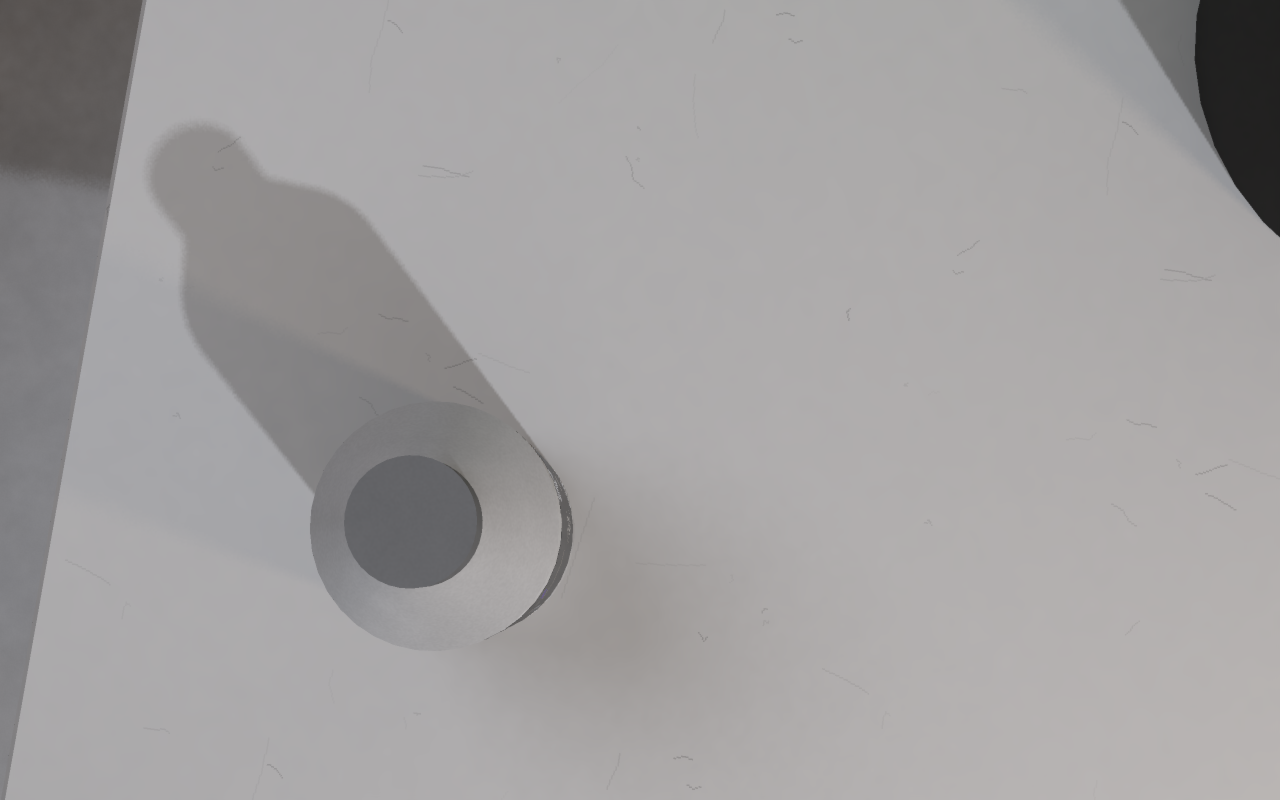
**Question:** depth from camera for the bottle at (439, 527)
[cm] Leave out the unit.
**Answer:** 36.3

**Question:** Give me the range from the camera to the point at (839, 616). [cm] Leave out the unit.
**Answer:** 49.8

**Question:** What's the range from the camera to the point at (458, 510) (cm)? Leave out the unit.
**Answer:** 36.4

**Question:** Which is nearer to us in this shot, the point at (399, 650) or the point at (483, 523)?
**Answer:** point at (483, 523)

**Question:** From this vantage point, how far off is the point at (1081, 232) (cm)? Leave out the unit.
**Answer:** 51.0

